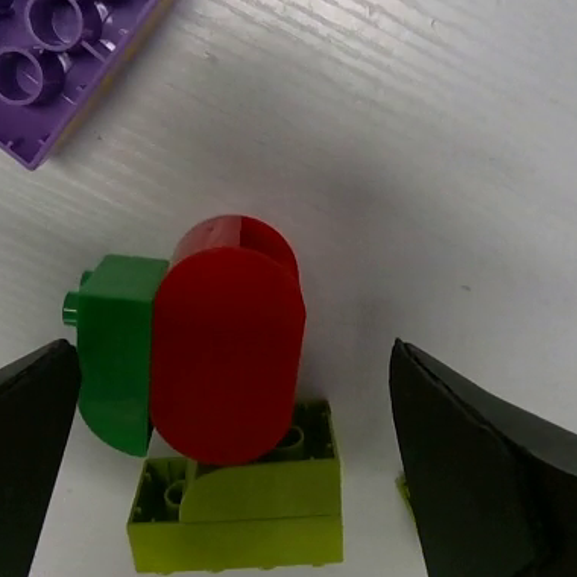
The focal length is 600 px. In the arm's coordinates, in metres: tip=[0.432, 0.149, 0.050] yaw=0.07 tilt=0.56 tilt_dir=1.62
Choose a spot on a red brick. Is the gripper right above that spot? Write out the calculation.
Red brick: at (230, 316)
Going straight down, the gripper lands at: (233, 348)
Error right in the image ≈ -0.001 m
Error up in the image ≈ 0.009 m
Image right, in the arm's axes = (cos(yaw), sin(yaw)) = (cos(0.07), sin(0.07)) = (0.998, 0.070)
Image up, in the arm's axes = (-sin(yaw), cos(yaw)) = (-0.070, 0.998)
Move = error right × image right + error up × image up = -0.001 × (0.998, 0.070) + 0.009 × (-0.070, 0.998) = (-0.002, 0.009) m
New position = tip + move = (0.432, 0.149) + (-0.002, 0.009) = (0.430, 0.158) m
Length of the move = √((-0.002)² + 0.009²) = 0.009 m
Lined up (within 0.02 m)? 0.009 < 0.02, so yes
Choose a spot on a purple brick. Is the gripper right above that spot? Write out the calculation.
Purple brick: at (58, 29)
Going straight down, the gripper lands at: (233, 348)
Error right in the image ≈ -0.042 m
Error up in the image ≈ 0.076 m
Image right, in the arm's axes = (cos(yaw), sin(yaw)) = (cos(0.07), sin(0.07)) = (0.998, 0.070)
Image up, in the arm's axes = (-sin(yaw), cos(yaw)) = (-0.070, 0.998)
Move = error right × image right + error up × image up = -0.042 × (0.998, 0.070) + 0.076 × (-0.070, 0.998) = (-0.047, 0.073) m
New position = tip + move = (0.432, 0.149) + (-0.047, 0.073) = (0.385, 0.222) m
Length of the move = √((-0.047)² + 0.073²) = 0.087 m
Lined up (within 0.02 m)? 0.087 ≥ 0.02, so no
